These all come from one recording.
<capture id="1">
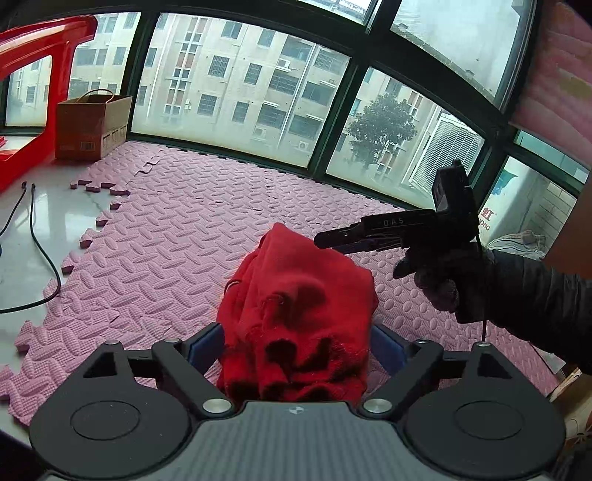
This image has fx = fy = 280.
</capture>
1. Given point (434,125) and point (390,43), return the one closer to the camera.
Point (390,43)
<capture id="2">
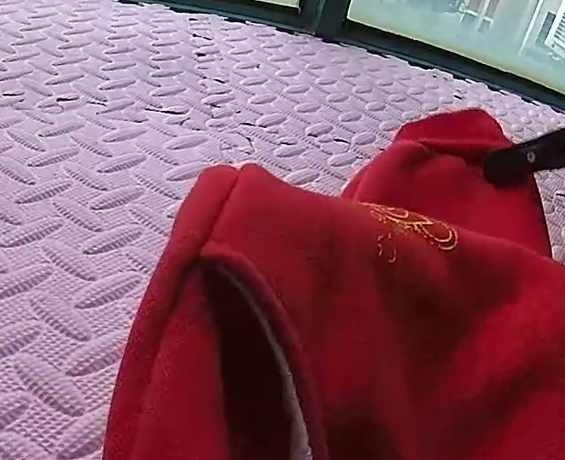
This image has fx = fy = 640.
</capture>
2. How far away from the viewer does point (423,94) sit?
637 mm
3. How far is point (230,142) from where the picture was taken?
413 mm
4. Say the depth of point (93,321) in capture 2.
241 mm
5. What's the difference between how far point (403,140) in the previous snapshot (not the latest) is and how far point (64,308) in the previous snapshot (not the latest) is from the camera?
600 mm
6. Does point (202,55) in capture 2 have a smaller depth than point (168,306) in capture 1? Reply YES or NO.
NO
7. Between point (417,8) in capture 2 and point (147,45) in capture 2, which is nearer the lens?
Point (147,45) in capture 2
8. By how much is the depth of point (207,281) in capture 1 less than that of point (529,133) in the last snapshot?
349 mm
